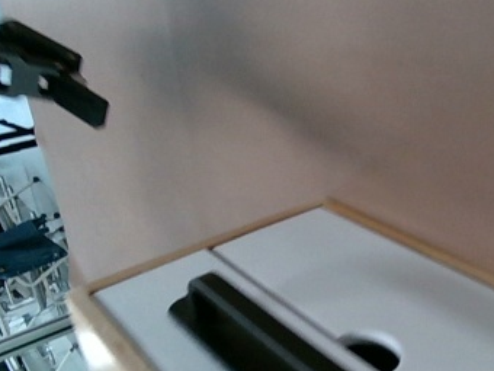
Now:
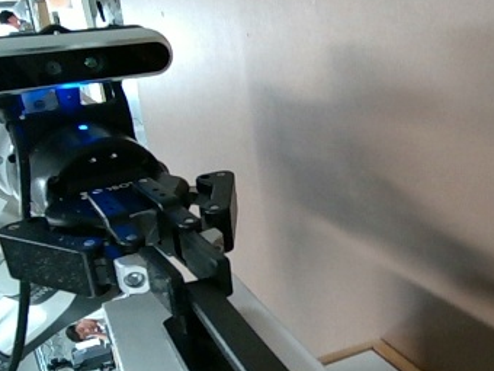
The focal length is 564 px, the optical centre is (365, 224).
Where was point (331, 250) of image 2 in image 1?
[270, 115]
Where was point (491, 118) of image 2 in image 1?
out of view
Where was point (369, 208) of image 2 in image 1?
[319, 62]
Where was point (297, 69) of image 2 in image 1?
out of view
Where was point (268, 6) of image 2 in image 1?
out of view
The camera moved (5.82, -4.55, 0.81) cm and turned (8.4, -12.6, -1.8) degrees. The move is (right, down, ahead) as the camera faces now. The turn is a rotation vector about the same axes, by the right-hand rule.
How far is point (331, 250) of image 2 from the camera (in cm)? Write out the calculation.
Match in image 1: (270, 115)
Lens distortion: small
Without the rotation = (270, 115) rotated by (-8.4, 12.6, 1.8) degrees = (398, 199)
Parallax in x = 398 - 331 = 67 px
Pixels from centre = 398 - 365 = 33 px
Depth = (focal length × move right - pixels from centre × move ahead) / parallax = (564 × 5.82 - 33 × 0.81) / 67 = (3282.48 - 26.73) / 67 = 3255.75 / 67 = 48.6 cm
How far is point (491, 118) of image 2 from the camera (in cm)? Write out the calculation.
Match in image 1: out of view, so can't triangulate
Depth ≈ 27.9 cm
